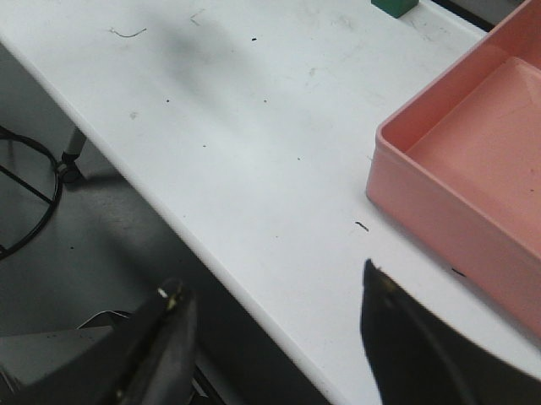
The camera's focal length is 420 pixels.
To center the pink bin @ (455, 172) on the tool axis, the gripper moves 19 centimetres to the right and 7 centimetres down.
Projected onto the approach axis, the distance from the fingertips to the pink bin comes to 33 centimetres.
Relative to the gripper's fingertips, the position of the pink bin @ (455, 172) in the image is higher.
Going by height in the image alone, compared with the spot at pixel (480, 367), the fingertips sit higher.
